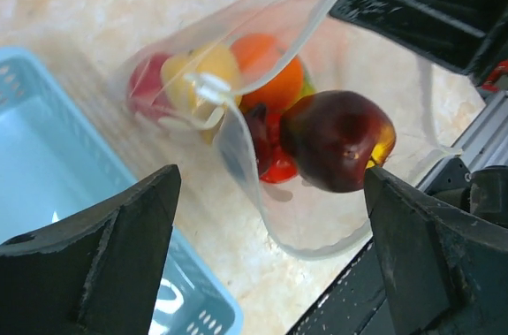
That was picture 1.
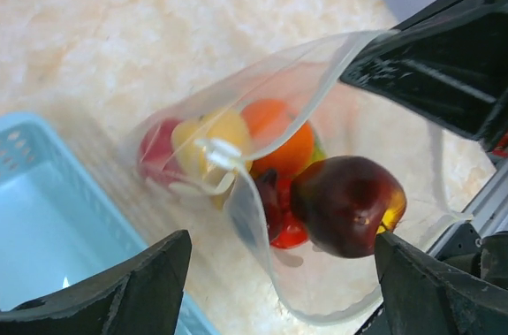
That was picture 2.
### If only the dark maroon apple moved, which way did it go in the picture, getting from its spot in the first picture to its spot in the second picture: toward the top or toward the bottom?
toward the bottom

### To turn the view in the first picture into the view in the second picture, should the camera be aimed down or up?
up

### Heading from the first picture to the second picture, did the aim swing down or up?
up

